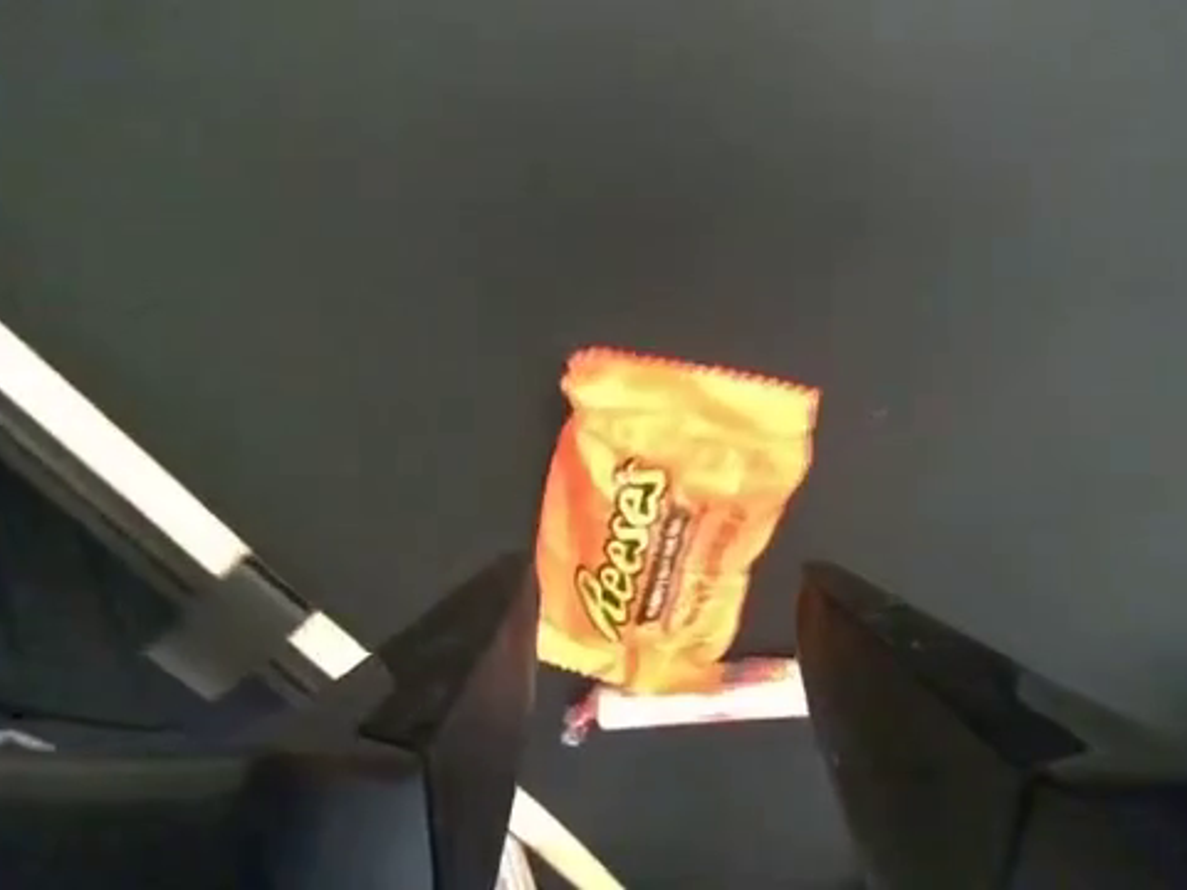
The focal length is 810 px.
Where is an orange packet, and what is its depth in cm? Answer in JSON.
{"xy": [671, 550], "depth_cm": 17.6}
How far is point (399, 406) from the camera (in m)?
0.188
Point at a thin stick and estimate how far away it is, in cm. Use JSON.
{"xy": [676, 705], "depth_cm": 20.1}
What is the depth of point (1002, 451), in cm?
17.0
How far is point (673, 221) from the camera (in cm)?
15.8
